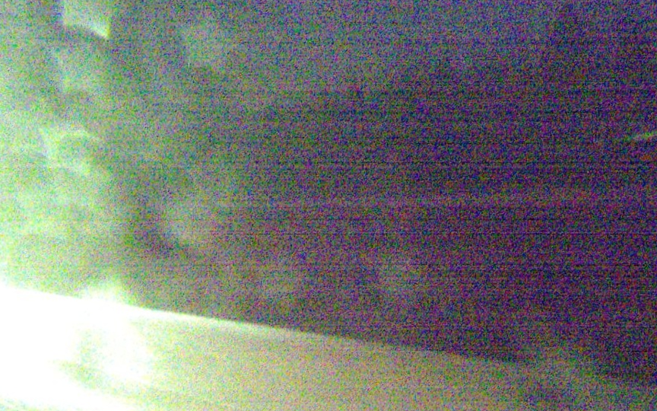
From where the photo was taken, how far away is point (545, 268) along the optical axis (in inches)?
162

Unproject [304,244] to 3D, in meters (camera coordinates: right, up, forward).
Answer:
(-0.17, -0.31, 6.12)

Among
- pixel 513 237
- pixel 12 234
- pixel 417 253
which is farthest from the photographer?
pixel 12 234

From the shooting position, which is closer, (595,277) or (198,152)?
(595,277)

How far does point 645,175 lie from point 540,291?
3.74 ft

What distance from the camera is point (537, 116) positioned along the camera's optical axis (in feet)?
160

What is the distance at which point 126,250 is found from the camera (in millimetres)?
7893

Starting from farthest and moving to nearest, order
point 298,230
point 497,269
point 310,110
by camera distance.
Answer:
point 298,230
point 497,269
point 310,110

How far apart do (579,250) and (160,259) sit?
438 centimetres

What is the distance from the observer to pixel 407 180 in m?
5.92

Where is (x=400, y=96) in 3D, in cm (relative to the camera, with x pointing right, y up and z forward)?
(712, 1031, 7381)

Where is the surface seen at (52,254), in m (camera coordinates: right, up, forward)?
(-3.09, -0.54, 9.15)

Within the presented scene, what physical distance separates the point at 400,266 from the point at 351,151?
86 centimetres

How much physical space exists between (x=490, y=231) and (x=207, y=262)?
8.76ft

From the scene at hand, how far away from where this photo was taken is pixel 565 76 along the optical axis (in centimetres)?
4856

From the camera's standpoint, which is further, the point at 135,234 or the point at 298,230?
the point at 135,234

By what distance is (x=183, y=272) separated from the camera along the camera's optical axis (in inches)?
258

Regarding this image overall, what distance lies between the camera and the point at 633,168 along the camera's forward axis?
4.48 metres

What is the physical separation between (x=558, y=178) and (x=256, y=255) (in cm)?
247

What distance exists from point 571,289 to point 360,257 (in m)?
1.80

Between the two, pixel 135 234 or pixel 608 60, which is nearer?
pixel 135 234

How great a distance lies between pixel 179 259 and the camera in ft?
22.8

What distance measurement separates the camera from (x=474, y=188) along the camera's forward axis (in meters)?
5.48
